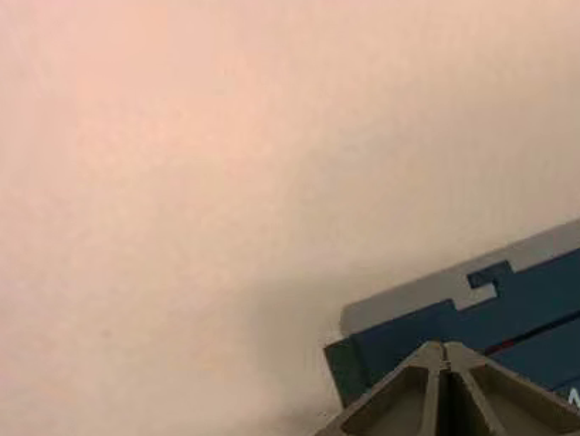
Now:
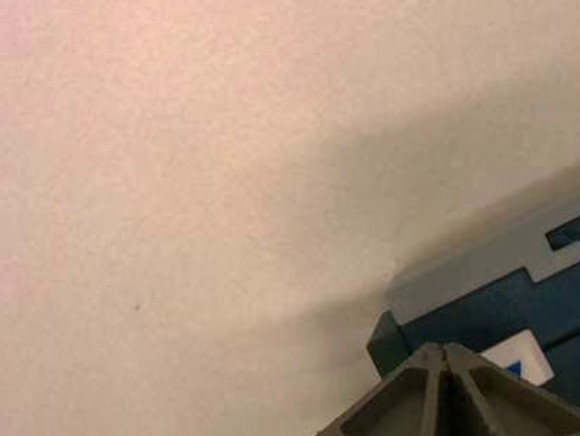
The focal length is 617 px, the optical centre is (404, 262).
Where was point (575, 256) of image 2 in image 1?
[488, 294]
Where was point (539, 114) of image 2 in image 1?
[468, 211]
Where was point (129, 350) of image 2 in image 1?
[95, 372]
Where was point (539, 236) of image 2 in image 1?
[462, 277]
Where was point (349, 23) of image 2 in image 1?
[326, 126]
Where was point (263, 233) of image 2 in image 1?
[233, 282]
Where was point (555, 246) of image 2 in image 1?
[473, 285]
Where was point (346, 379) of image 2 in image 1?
[289, 415]
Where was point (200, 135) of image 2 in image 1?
[191, 196]
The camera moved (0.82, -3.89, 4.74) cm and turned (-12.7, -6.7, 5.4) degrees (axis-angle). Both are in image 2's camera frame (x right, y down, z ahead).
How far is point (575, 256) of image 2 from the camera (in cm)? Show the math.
Match in image 1: (488, 294)
Lens distortion: small
Without the rotation = (488, 294) rotated by (12.7, 6.7, -5.4) degrees = (561, 143)
Parallax in y = 143 − 256 = -113 px
Pixels from centre = 143 − 262 = -119 px
Depth = (focal length × move down − pixels from centre × move ahead) / parallax = (617 × (-3.89) − (-119) × 4.74) / (-113) = (-2400.13 − (-564.06)) / (-113) = -1836.07 / (-113) = 16.2 cm
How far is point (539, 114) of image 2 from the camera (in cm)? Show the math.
Match in image 1: (468, 211)
Lens distortion: small
Without the rotation = (468, 211) rotated by (12.7, 6.7, -5.4) degrees = (535, 56)
Parallax in y = 56 − 114 = -58 px
Pixels from centre = 56 − 262 = -206 px
Depth = (focal length × move down − pixels from centre × move ahead) / parallax = (617 × (-3.89) − (-206) × 4.74) / (-58) = (-2400.13 − (-976.44)) / (-58) = -1423.69 / (-58) = 24.5 cm
